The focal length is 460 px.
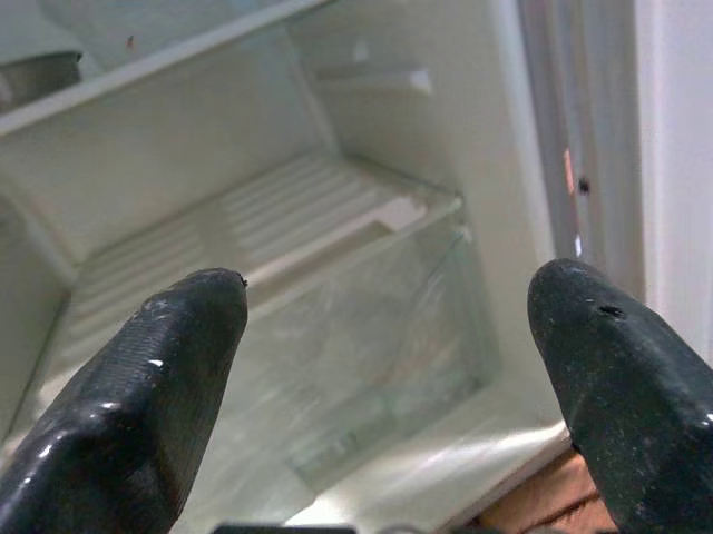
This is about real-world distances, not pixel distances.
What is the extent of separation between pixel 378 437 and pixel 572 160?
31.0cm

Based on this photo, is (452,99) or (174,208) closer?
(452,99)

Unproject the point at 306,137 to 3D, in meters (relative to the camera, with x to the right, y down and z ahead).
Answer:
(-0.061, -0.152, 0.541)

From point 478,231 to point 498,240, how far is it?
0.021 metres

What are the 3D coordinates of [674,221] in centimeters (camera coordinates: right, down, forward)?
(15.6, -2.1, 22.1)

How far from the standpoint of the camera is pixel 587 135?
0.784 ft

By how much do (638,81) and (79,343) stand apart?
15.63 inches

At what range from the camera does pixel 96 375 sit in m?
0.060

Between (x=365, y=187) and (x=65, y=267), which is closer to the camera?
(x=365, y=187)

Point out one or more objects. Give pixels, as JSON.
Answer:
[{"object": "clear crisper drawer", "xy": [368, 368]}]

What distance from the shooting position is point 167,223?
497 mm

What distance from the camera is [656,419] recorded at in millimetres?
61

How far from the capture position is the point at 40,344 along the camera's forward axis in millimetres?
377

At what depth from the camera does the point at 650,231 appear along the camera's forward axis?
9.32 inches

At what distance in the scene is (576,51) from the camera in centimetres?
22.0

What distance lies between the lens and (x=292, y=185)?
459 millimetres

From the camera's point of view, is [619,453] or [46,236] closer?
[619,453]

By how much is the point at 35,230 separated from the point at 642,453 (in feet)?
1.835
